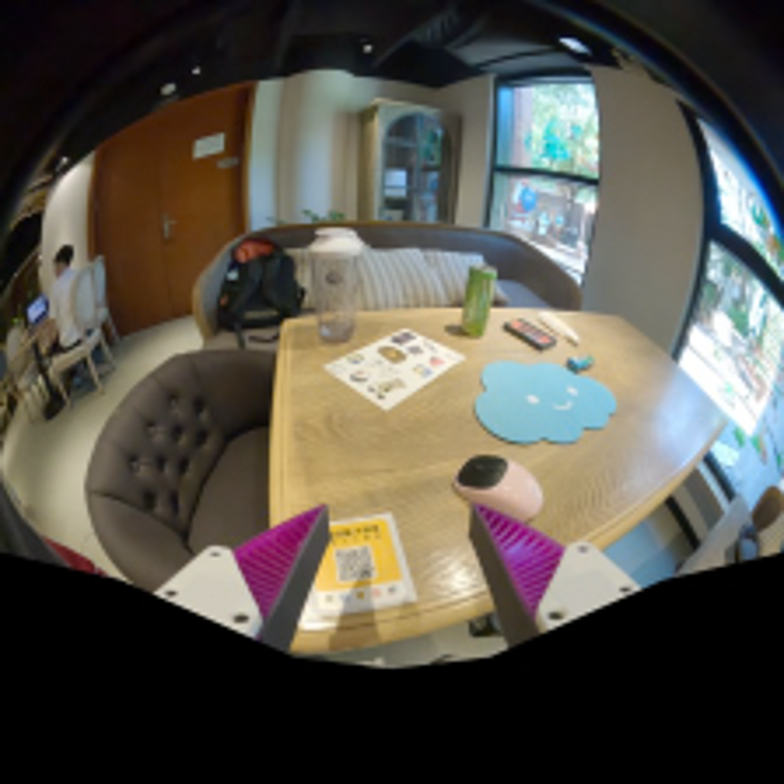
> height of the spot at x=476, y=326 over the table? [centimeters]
2.6 cm
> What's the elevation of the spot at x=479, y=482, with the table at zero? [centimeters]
2.6 cm
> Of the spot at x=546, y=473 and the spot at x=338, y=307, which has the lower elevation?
The spot at x=546, y=473
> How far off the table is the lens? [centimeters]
29.2 cm
